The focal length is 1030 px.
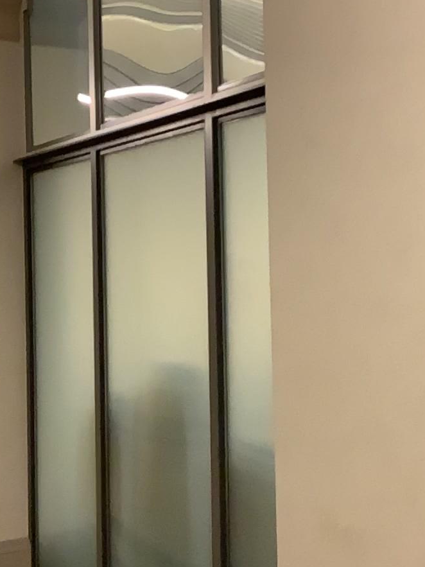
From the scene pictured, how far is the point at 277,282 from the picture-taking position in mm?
2697

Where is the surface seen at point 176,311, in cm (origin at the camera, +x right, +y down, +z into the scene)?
(-14, 11, 394)

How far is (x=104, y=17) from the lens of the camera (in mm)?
4400

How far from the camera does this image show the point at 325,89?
2.52m

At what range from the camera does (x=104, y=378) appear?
4457 millimetres

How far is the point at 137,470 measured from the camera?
4.29m

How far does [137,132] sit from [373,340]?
206 centimetres

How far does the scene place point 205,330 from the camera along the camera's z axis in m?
3.67

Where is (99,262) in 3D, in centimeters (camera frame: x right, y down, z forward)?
(-48, -9, 442)

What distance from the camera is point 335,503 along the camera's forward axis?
2517mm

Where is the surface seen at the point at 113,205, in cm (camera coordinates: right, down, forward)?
(-42, -34, 440)

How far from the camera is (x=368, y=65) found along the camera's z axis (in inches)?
93.2

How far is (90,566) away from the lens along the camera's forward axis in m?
4.76
